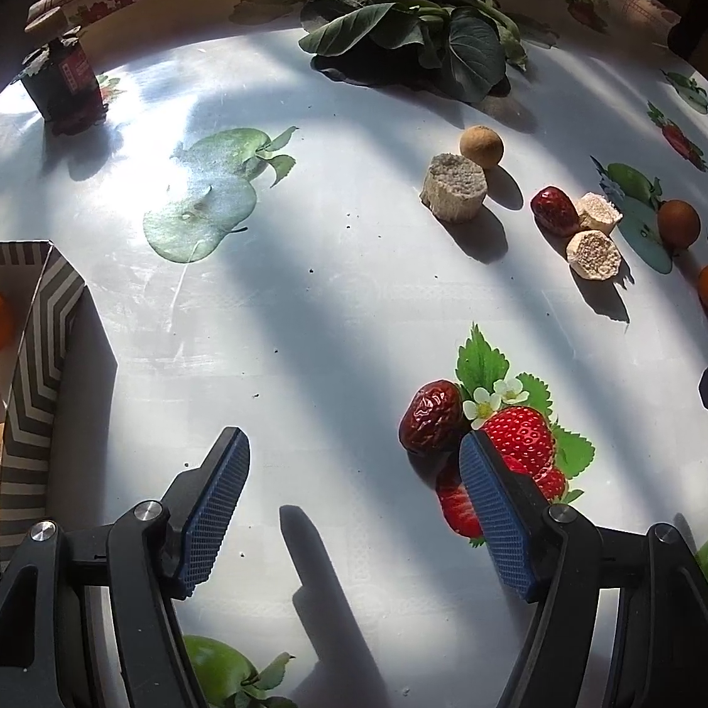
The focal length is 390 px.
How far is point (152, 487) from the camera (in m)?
0.132
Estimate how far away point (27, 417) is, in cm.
11.4
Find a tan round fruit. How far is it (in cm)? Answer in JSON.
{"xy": [482, 146], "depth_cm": 17.0}
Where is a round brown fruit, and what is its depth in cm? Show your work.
Location: (433, 424)
Endpoints: (423, 386), (438, 450)
Size in pixels = √((438 − 423)² + (450 − 386)²) = 66 px
Actual size ≈ 2.4 cm
Depth = focal length × actual size / size in pixels = 390 × 2.4 / 66 = 14.2 cm
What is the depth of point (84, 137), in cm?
19.5
